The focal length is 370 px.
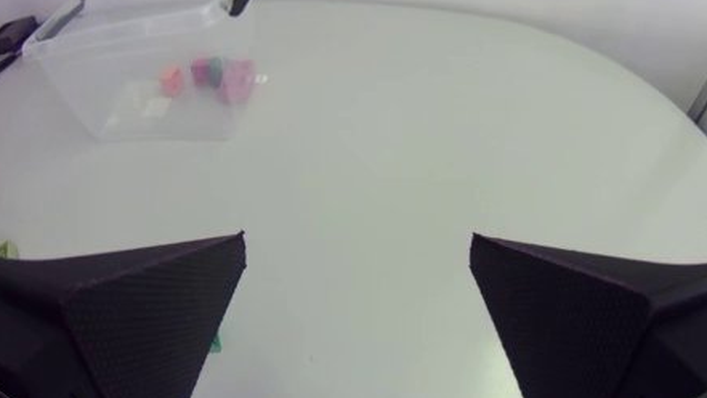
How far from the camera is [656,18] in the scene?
0.501m

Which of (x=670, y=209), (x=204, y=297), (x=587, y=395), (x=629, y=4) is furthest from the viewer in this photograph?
(x=629, y=4)

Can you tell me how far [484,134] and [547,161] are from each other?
0.280 ft

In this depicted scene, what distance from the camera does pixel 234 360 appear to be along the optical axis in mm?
274

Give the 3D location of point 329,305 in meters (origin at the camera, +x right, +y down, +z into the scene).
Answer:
(-0.021, 0.092, 0.304)

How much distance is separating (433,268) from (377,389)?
119 mm

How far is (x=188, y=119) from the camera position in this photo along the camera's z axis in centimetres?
39.5

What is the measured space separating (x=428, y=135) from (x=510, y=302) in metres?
0.353

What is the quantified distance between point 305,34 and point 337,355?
48.9 centimetres

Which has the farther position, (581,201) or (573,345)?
(581,201)

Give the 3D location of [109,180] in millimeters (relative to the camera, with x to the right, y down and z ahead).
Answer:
(-304, -13, 382)

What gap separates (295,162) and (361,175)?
74 mm

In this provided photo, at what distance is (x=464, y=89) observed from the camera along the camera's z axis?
46.7 cm

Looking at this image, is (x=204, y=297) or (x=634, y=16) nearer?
(x=204, y=297)

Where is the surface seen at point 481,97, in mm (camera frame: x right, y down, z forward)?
(174, -135, 458)

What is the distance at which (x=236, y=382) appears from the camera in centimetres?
26.3

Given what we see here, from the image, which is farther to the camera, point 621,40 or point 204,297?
point 621,40

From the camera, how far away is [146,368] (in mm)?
57

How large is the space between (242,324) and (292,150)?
20.3cm

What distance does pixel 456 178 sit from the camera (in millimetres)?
380

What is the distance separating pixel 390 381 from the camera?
26.7cm

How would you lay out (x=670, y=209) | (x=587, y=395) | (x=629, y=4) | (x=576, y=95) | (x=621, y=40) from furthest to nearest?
(x=621, y=40) → (x=629, y=4) → (x=576, y=95) → (x=670, y=209) → (x=587, y=395)

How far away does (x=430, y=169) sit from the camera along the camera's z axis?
0.389 m
